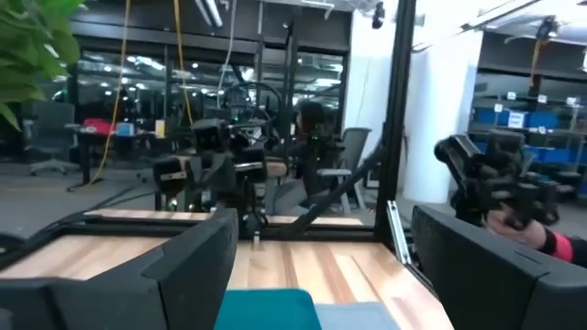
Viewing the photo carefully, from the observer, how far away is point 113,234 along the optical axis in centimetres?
66.3

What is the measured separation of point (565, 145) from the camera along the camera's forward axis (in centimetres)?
426.4

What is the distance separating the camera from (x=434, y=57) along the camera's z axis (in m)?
3.833

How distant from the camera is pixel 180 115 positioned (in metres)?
3.896

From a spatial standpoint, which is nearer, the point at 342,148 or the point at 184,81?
the point at 342,148

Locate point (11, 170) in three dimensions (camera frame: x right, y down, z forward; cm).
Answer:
(-369.2, 2.8, 380.7)

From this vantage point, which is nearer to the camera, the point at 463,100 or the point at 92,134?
the point at 92,134

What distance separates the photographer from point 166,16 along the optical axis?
3.793 meters

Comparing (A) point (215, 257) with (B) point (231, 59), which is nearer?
(A) point (215, 257)

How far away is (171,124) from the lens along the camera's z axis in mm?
3596

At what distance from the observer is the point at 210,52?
3.869 m

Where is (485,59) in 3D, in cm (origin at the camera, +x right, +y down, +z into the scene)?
(275.2, -158.4, 428.0)

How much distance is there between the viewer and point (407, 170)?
3967mm

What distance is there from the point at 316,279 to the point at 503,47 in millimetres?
5137

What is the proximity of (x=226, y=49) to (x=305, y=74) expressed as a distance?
1.112 m

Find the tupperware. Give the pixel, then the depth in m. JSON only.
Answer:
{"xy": [267, 307], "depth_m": 0.367}

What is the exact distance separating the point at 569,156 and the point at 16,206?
6867mm

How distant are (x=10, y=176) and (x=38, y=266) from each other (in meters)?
4.630
